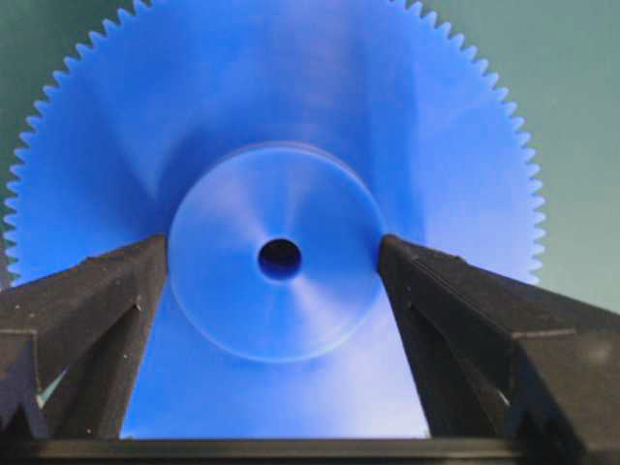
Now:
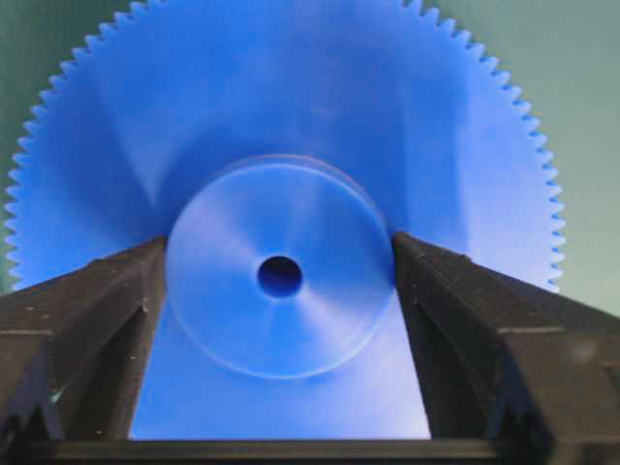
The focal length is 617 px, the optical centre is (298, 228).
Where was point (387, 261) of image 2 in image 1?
moved
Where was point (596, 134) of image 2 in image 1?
out of view
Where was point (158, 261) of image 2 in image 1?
moved
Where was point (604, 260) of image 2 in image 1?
out of view
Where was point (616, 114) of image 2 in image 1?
out of view
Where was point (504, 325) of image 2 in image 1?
on the gripper
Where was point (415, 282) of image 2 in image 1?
on the gripper
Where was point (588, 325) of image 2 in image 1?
on the gripper
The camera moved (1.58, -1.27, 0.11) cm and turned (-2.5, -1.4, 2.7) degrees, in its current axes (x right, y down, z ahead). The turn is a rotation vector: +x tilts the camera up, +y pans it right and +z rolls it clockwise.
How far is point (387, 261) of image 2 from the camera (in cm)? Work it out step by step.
Same point in image 1: it moved, so can't triangulate
Estimated depth ≈ 15.8 cm
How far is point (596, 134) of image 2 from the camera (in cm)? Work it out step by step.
Same point in image 1: out of view, so can't triangulate
Estimated depth ≈ 16.6 cm
